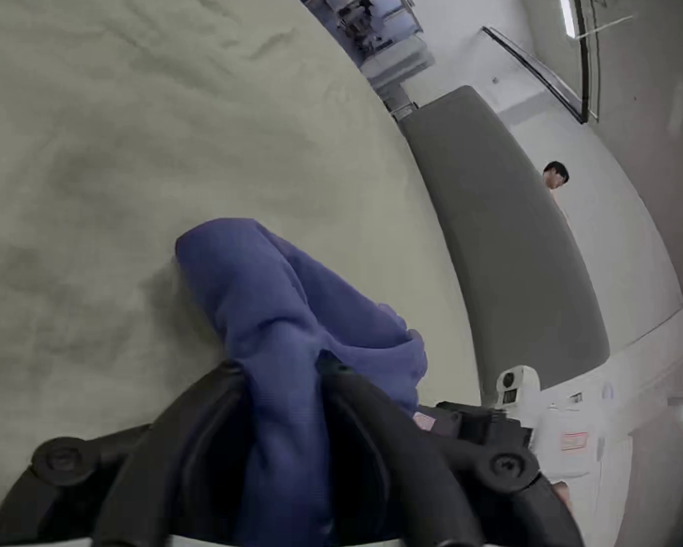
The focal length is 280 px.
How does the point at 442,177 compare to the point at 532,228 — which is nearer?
the point at 532,228

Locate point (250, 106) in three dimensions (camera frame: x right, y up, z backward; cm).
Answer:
(-7.4, 14.1, -20.1)

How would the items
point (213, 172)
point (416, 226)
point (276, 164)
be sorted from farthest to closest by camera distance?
point (416, 226) → point (276, 164) → point (213, 172)

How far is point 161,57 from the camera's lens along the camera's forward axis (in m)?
0.12

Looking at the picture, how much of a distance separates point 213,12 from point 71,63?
212 mm

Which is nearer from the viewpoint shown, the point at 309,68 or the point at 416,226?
the point at 309,68

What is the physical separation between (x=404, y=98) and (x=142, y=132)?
7843mm

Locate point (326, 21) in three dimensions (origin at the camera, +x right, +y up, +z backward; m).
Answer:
(-0.066, 5.296, -4.364)

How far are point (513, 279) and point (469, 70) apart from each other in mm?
8740

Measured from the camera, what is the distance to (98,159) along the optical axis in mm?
88

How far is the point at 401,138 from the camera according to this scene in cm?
119.0

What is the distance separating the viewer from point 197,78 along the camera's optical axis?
15.2cm

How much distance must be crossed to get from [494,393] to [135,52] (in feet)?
3.77

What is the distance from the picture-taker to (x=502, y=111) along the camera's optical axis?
6.41 m

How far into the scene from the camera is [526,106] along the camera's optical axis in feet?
20.36

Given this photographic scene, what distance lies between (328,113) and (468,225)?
890mm

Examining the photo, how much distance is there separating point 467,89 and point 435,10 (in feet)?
22.34

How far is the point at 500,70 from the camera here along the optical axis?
20.884ft

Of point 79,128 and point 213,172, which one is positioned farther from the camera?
point 213,172

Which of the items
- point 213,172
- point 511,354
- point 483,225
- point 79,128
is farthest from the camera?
point 483,225

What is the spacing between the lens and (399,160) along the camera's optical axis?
0.82m

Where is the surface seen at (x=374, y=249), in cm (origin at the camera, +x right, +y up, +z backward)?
(4.0, 2.8, -33.9)

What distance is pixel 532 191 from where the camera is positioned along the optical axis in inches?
37.53
